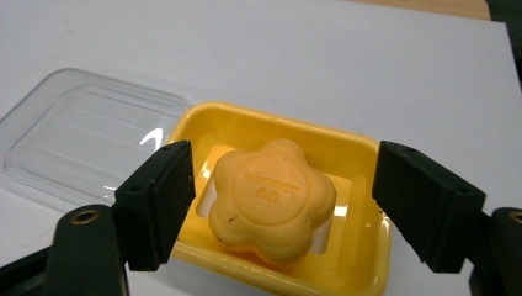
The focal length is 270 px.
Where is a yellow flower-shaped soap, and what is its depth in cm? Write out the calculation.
Pixel: (275, 202)
Opposite edges: (235, 250), (299, 148)
Span in the image = sqrt((299 - 235)**2 + (250 - 148)**2) = 120 px
True span ~ 6.1 cm
Distance from the camera = focal length * true span / span in the image = 270 * 6.1 / 120 = 13.7 cm
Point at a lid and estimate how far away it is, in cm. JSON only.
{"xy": [89, 125], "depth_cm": 21.1}
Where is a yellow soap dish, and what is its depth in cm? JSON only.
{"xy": [342, 269], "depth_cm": 14.2}
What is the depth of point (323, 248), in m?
0.151
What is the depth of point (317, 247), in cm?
15.1
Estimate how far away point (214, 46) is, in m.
0.256
